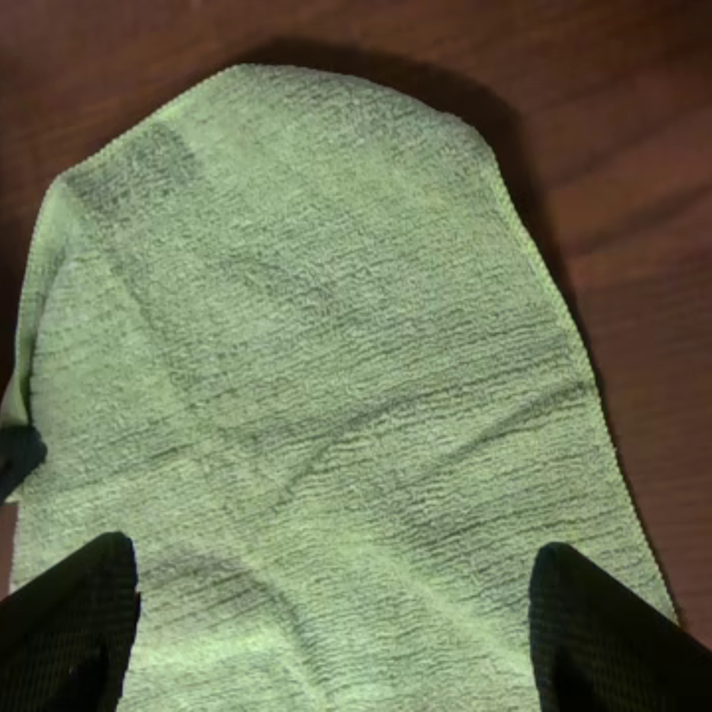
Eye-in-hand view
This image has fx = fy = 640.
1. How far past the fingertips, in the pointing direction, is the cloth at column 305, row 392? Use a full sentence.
The axial distance from the jaws to the cloth at column 305, row 392 is 143 mm.
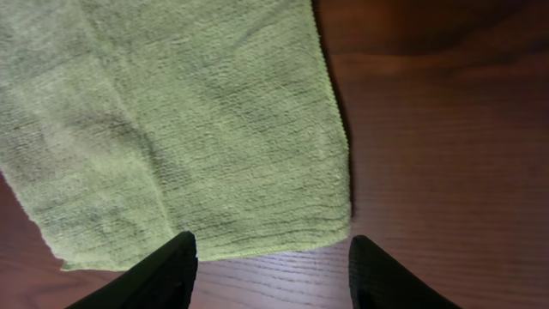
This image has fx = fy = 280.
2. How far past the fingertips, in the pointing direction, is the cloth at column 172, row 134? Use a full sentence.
The axial distance from the jaws to the cloth at column 172, row 134 is 123 mm.
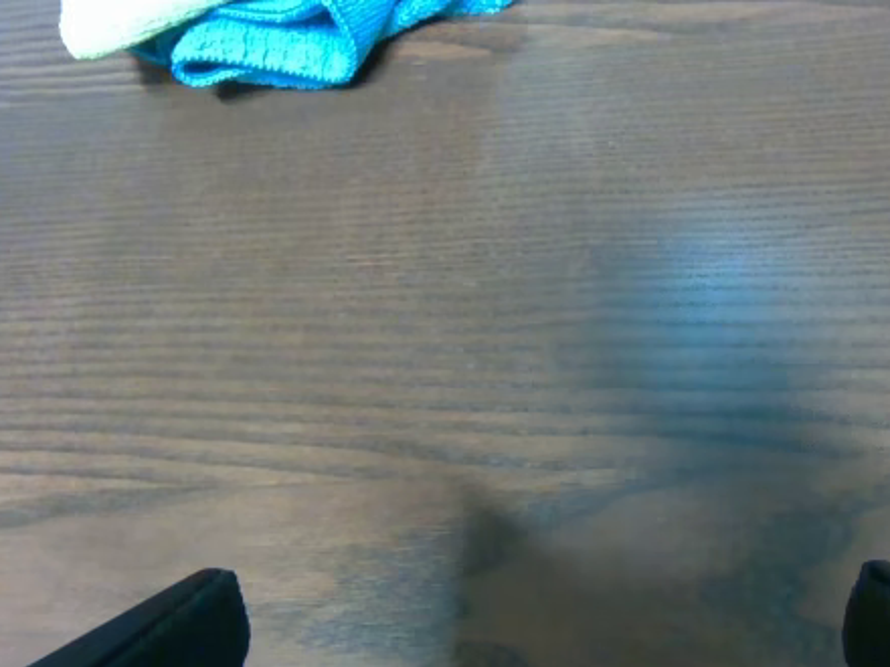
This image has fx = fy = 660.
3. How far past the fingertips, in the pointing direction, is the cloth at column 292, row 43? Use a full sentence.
The axial distance from the jaws to the cloth at column 292, row 43 is 214 mm.
